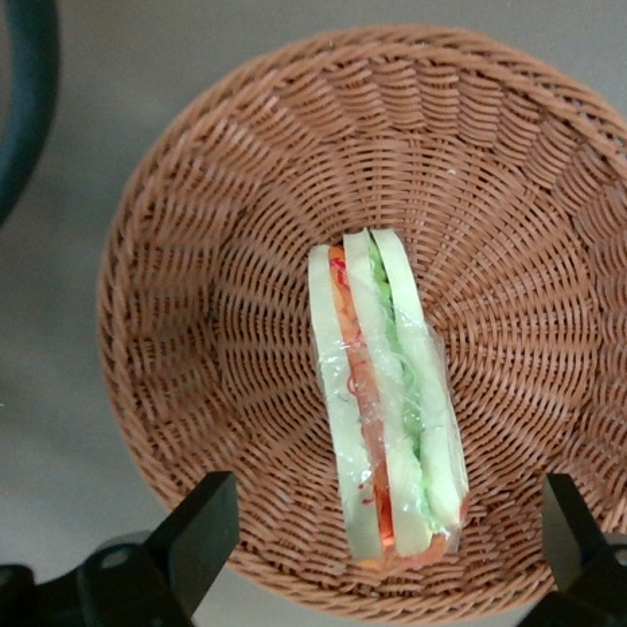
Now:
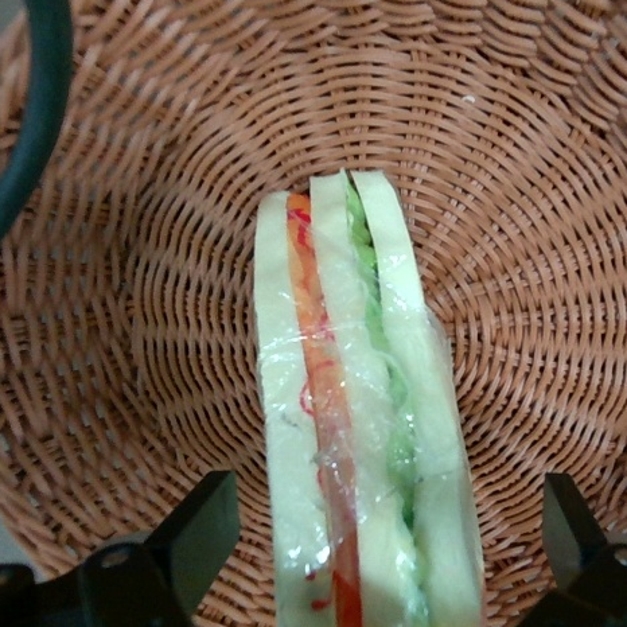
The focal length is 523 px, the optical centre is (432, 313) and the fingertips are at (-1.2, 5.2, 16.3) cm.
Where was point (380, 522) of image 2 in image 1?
[399, 454]
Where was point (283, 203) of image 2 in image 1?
[325, 254]
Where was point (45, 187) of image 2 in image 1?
[164, 251]
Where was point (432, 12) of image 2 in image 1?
[422, 115]
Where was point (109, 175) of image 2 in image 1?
[203, 237]
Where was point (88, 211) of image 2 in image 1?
[189, 263]
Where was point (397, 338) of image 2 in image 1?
[406, 344]
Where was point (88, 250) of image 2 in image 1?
[189, 290]
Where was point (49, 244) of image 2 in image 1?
[165, 287]
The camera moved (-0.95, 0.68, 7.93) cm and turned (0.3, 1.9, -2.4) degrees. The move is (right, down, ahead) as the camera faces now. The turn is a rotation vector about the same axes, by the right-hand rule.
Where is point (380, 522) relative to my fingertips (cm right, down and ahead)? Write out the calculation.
In image 1: (399, 454)
Lens distortion: small
Corrected for the turn = (399, 454) rotated by (-0.3, -1.9, 2.4) degrees = (376, 455)
Parallax in y = 455 − 522 = -67 px
Pixels from centre = 455 − 313 = 142 px
Depth = (focal length × move down − pixels from centre × move ahead) / parallax = (523 × 0.68 − 142 × 7.93) / (-67) = (355.64 − 1126.06) / (-67) = -770.42 / (-67) = 11.5 cm
Right of the camera = (x − centre x) × depth / focal length = (380 − 432) × 11.5 / 523 = -1.1 cm
Down from the camera = (y − centre y) × depth / focal length = (522 − 313) × 11.5 / 523 = 4.6 cm
Offset = (right, down, depth) − fingertips = (-1.1, 4.6, 11.5) − (-1.2, 5.2, 16.3) = (0.1, -0.6, -4.8) cm
Between the fingers? maybe
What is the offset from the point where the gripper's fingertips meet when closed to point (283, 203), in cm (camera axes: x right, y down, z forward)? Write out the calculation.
In image 1: (325, 254)
Lens distortion: small
Corrected for the turn = (325, 254) rotated by (-0.3, -1.9, 2.4) degrees = (309, 252)
Parallax in y = 252 − 203 = 49 px
Pixels from centre = 252 − 313 = -61 px
Depth = (focal length × move down − pixels from centre × move ahead) / parallax = (523 × 0.68 − (-61) × 7.93) / 49 = (355.64 − (-483.73)) / 49 = 839.37 / 49 = 17.1 cm
Right of the camera = (x − centre x) × depth / focal length = (283 − 432) × 17.1 / 523 = -4.9 cm
Down from the camera = (y − centre y) × depth / focal length = (203 − 313) × 17.1 / 523 = -3.6 cm
Offset = (right, down, depth) − fingertips = (-4.9, -3.6, 17.1) − (-1.2, 5.2, 16.3) = (-3.7, -8.8, 0.8) cm
Between the fingers? no
